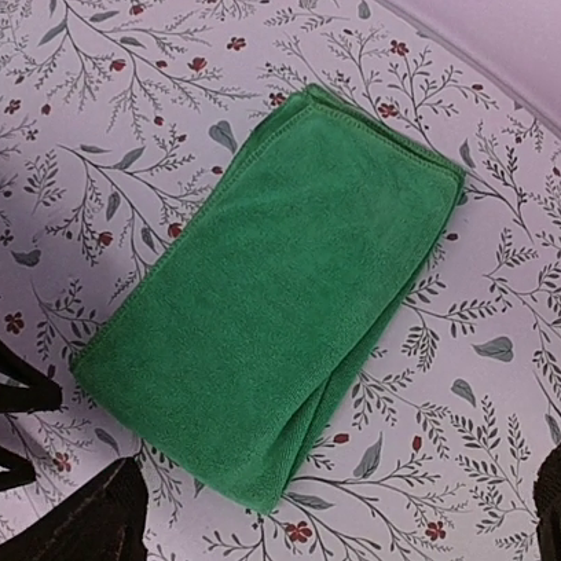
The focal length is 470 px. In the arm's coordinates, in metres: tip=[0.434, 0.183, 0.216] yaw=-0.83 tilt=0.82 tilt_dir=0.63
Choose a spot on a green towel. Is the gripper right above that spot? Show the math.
Green towel: pixel (231, 354)
Where the gripper would land: (304, 446)
Error right in the image ≈ -0.046 m
Error up in the image ≈ 0.057 m
Image right, in the arm's axes = (cos(yaw), sin(yaw)) = (cos(-0.83), sin(-0.83)) = (0.675, -0.738)
Image up, in the arm's axes = (-sin(yaw), cos(yaw)) = (0.738, 0.675)
Move = error right × image right + error up × image up = -0.046 × (0.675, -0.738) + 0.057 × (0.738, 0.675) = (0.011, 0.072) m
New position = tip + move = (0.434, 0.183) + (0.011, 0.072) = (0.445, 0.255) m
Distance to move = √(0.011² + 0.072²) = 0.073 m
Lined up (within 0.02 m)? 0.073 ≥ 0.02, so no
